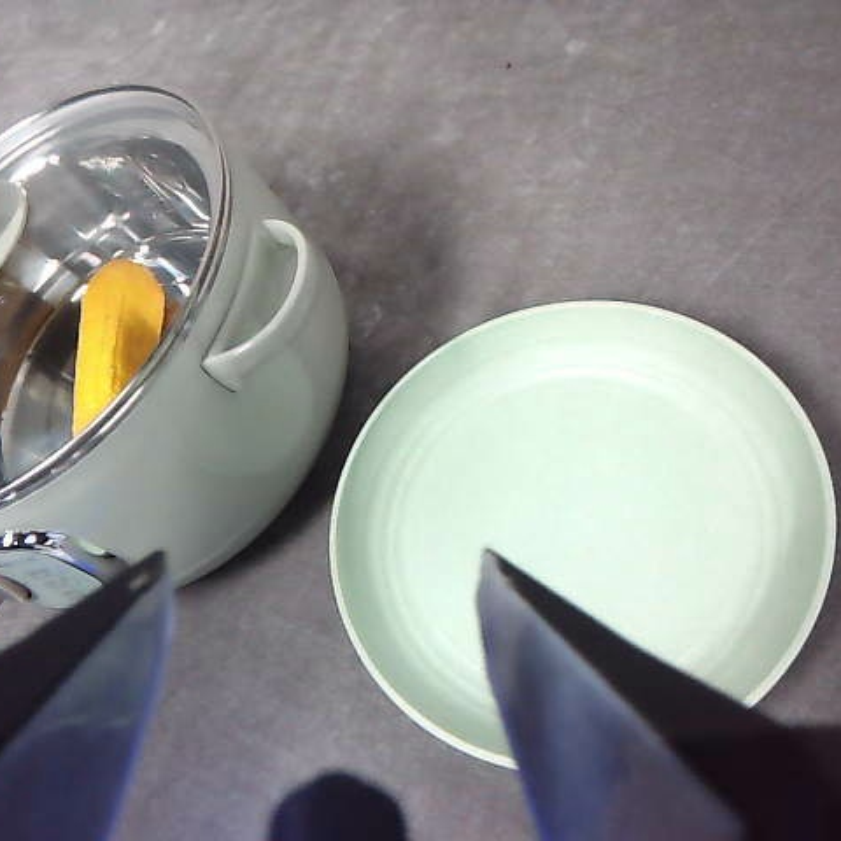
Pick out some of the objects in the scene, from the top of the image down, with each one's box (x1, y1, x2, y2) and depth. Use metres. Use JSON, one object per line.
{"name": "yellow banana", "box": [72, 259, 165, 435], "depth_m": 0.414}
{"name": "light green plate", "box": [331, 301, 836, 766], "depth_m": 0.339}

